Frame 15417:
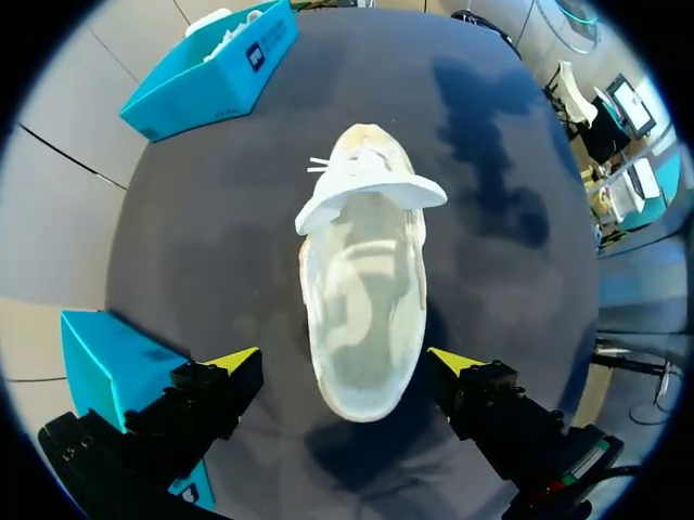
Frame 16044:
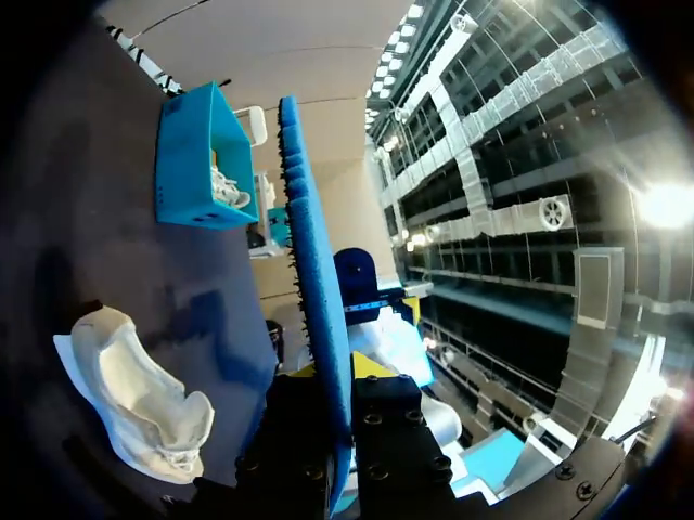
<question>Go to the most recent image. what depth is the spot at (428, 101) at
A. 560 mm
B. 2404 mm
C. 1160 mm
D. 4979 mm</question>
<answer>D</answer>
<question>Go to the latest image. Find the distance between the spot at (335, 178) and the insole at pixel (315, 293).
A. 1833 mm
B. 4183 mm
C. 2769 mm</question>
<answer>C</answer>
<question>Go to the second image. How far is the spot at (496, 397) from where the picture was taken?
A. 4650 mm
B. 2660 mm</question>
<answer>A</answer>
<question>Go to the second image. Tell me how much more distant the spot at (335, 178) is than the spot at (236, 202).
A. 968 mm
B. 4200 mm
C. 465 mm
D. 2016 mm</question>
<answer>D</answer>
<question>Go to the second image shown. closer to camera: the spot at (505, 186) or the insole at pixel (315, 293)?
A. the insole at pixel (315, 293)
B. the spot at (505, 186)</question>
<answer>A</answer>
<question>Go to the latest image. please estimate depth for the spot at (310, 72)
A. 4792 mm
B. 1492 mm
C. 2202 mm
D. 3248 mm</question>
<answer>B</answer>
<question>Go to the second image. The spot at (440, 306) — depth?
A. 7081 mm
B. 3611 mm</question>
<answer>A</answer>
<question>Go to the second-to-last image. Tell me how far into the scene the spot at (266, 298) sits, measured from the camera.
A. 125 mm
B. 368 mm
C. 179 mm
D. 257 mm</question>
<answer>D</answer>
